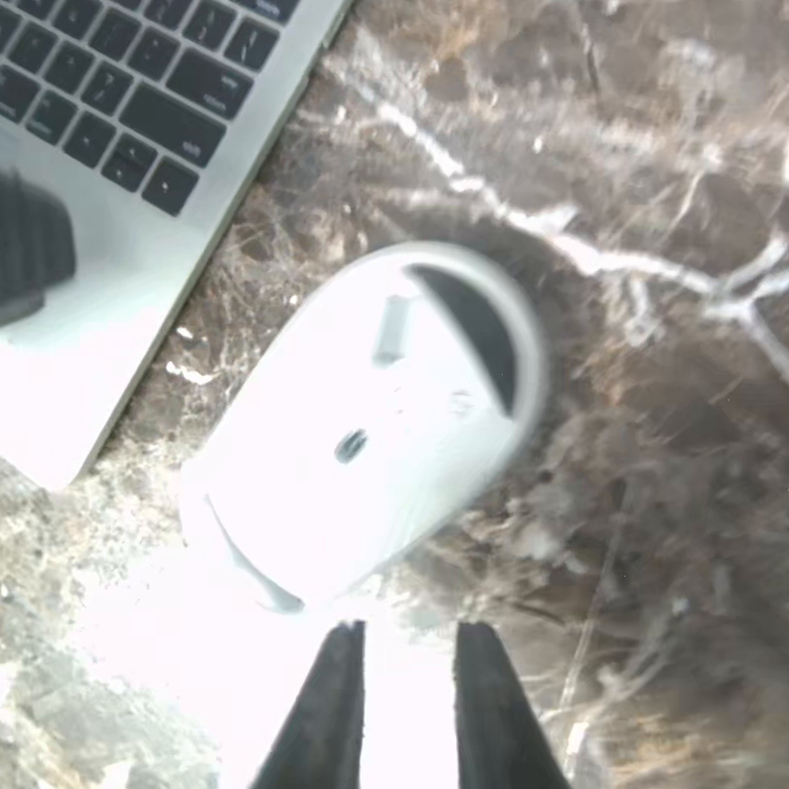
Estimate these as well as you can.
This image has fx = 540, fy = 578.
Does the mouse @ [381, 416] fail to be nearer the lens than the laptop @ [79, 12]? no
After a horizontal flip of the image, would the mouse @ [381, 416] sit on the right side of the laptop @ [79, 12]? no
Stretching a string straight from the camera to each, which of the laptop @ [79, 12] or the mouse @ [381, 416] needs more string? the laptop
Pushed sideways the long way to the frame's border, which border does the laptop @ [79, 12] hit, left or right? right
